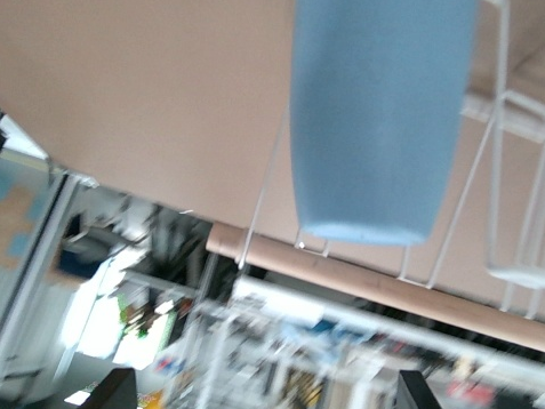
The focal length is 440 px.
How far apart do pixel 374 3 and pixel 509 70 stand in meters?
0.174

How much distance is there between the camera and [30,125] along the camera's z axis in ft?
2.293

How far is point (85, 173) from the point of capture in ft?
2.823

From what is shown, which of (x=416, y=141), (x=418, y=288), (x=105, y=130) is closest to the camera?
(x=416, y=141)

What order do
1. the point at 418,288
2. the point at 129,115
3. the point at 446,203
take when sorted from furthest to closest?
the point at 129,115 > the point at 446,203 > the point at 418,288

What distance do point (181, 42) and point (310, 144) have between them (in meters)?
0.252

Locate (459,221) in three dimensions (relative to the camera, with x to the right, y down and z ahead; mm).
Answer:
(240, 21, 555)

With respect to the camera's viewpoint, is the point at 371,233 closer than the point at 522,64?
Yes

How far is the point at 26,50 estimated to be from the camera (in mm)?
475

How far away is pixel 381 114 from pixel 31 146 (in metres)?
0.851

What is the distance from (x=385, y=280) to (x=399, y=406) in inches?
2.92

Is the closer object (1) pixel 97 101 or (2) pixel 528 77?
(2) pixel 528 77

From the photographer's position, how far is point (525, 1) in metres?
0.240

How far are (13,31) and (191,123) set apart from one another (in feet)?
0.620

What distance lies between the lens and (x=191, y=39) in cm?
37.0

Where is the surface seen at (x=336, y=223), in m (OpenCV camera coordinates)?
(0.023, 0.007, 0.159)

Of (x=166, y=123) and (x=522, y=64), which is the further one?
(x=166, y=123)

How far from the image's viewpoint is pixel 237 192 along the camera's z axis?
0.711 metres

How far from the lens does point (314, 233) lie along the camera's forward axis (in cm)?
17.2

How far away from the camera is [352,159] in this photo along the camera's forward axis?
0.518 ft

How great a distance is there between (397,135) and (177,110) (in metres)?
0.384

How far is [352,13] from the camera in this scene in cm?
16.9

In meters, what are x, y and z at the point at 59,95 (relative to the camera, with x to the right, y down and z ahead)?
(-0.258, -0.132, 0.558)
